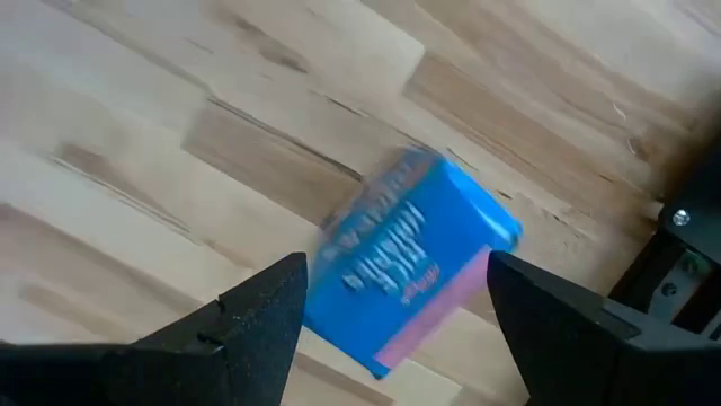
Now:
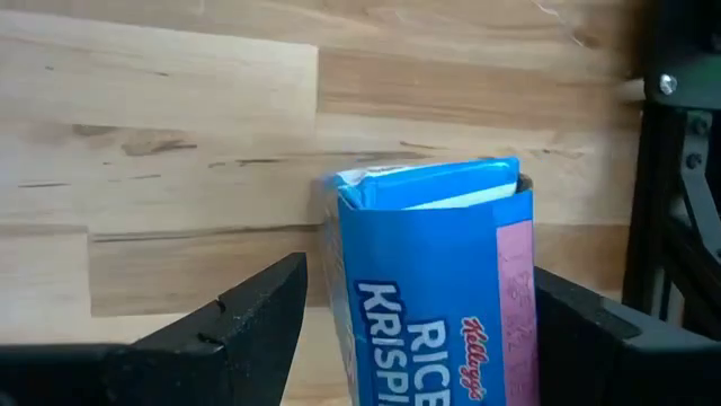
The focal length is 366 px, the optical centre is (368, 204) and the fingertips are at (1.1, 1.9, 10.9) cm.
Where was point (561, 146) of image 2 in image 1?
[571, 220]
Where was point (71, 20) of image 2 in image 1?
out of view
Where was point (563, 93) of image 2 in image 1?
[595, 180]
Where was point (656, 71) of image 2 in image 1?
[677, 204]
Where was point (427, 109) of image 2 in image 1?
[480, 135]
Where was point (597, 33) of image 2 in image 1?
[651, 150]
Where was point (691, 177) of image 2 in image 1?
[660, 301]
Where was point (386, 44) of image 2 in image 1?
[475, 70]
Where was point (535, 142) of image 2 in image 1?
[551, 206]
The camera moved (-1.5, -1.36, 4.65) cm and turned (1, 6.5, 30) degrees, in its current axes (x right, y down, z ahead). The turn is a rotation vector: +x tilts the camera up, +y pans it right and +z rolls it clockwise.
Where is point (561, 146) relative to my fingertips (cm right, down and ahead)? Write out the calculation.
Same point in image 1: (571, 220)
Lens distortion: small
With the camera's turn undone = (571, 220) rotated by (-1, -6.5, -30) degrees = (505, 137)
Parallax in x = 505 − 561 = -56 px
Pixels from centre = 505 − 368 = 137 px
Depth = (focal length × move right − pixels from centre × move ahead) / parallax = (366 × (-1.5) − 137 × 4.65) / (-56) = (-549 − 637.05) / (-56) = -1186.05 / (-56) = 21.2 cm
Right of the camera = (x − centre x) × depth / focal length = (561 − 368) × 21.2 / 366 = 11.2 cm
Down from the camera = (y − centre y) × depth / focal length = (146 − 204) × 21.2 / 366 = -3.4 cm
Offset = (right, down, depth) − fingertips = (11.2, -3.4, 21.2) − (1.1, 1.9, 10.9) = (10.1, -5.3, 10.3) cm
Would closing now pinch that exact spot? no
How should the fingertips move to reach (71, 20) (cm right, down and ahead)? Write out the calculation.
Same point in image 1: out of view, so can't triangulate
Estimated depth ≈ 15.3 cm
Right of the camera ≈ -12.6 cm
Down from the camera ≈ -7.8 cm
Offset = (right, down, depth) − fingertips = (-12.6, -7.8, 15.3) − (1.1, 1.9, 10.9) = (-13.7, -9.7, 4.4) cm
Would closing now pinch that exact spot? no
